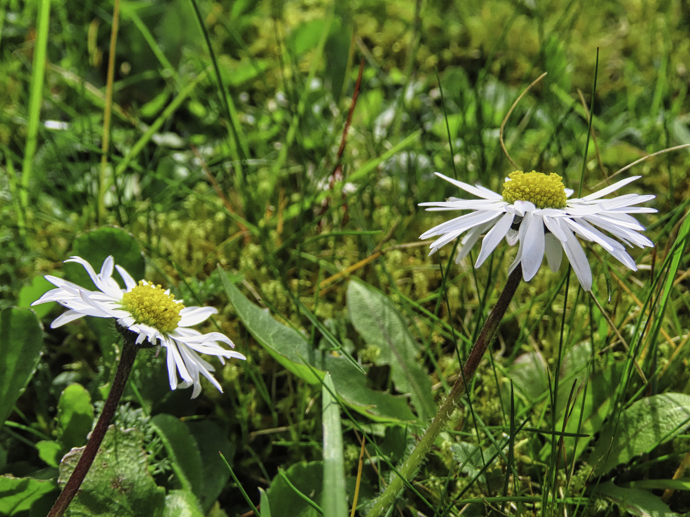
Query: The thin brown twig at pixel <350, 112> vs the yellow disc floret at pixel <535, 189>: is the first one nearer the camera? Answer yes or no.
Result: No.
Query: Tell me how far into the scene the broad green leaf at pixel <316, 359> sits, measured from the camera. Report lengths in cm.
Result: Around 9.9 centimetres.
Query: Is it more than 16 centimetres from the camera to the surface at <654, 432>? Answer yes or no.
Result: No.
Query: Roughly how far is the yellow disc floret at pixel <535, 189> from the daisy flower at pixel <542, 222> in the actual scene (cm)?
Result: Around 0.5 centimetres.
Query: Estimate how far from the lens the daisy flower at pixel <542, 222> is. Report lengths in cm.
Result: Around 7.9 centimetres.
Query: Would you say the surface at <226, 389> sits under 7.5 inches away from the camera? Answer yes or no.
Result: Yes.
